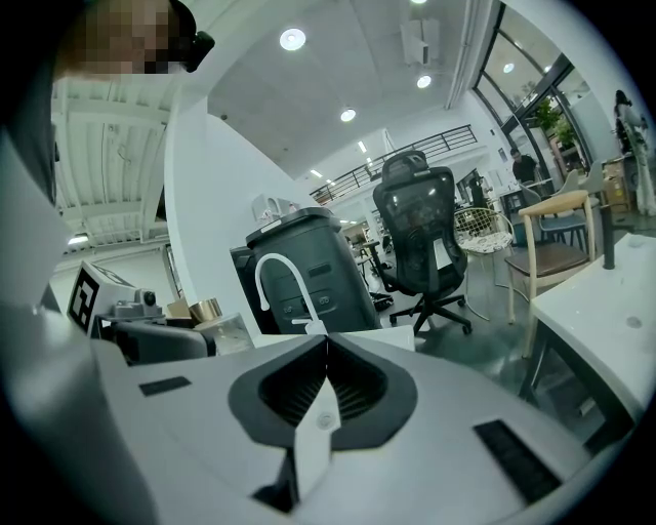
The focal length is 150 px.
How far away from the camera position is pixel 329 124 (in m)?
4.30

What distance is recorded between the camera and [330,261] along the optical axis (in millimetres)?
795

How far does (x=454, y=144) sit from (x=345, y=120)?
379.9cm

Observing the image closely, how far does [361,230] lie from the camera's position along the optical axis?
17.087 feet

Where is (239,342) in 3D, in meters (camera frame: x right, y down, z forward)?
(-0.078, 0.073, 0.115)

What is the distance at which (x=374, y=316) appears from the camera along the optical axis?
3.095ft

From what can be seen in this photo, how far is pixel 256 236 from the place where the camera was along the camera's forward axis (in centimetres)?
78.6

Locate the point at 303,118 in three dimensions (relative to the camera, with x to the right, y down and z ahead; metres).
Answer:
(-0.772, -4.559, 3.944)

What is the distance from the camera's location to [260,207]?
2.05 metres

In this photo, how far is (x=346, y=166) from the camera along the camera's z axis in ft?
18.00

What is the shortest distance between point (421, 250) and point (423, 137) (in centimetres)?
605.4

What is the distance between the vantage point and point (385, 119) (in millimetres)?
4187

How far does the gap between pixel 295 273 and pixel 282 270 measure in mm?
460

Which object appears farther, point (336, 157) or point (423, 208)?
point (336, 157)

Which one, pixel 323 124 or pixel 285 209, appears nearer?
pixel 285 209

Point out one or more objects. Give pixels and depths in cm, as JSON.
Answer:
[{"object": "bottle", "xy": [223, 329], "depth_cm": 11.0}]

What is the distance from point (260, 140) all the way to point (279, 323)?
19.575ft

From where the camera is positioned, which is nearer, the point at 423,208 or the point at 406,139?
the point at 423,208
